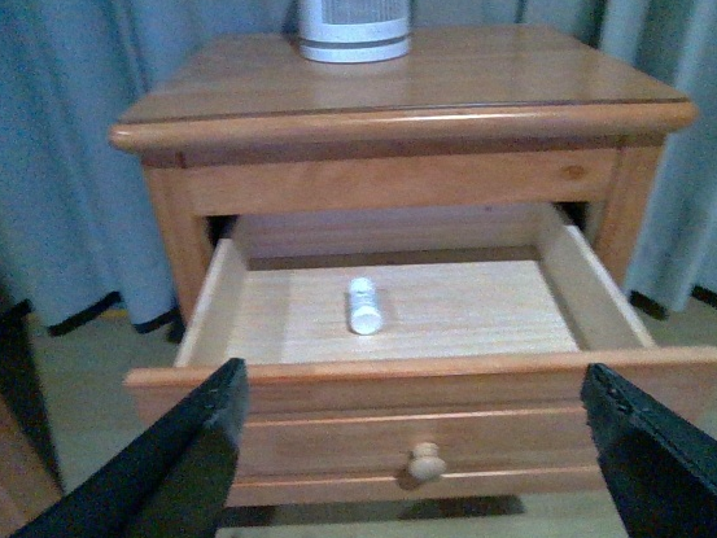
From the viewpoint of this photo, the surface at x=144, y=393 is 30.8 cm away.
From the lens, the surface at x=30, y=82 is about 74.5 cm away.
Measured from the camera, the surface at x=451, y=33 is 69.8 cm away.
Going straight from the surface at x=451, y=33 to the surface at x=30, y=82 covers 60.2 cm.
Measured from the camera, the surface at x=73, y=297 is 93.0 cm away.
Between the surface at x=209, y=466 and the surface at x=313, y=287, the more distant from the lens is the surface at x=313, y=287.
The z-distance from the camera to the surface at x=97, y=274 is 96.0 cm.
